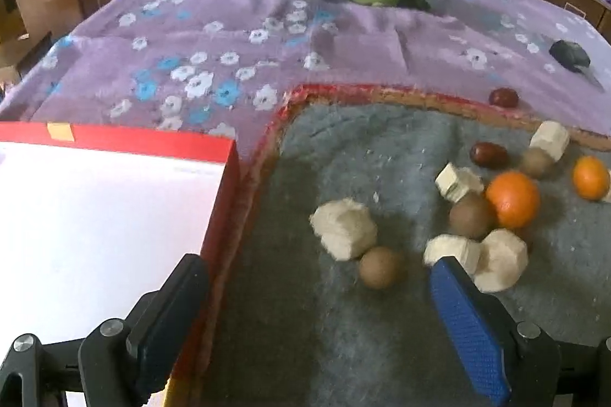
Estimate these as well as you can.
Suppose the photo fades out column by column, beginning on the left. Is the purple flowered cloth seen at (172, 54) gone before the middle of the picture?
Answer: yes
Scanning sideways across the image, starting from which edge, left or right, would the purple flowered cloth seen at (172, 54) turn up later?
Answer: right
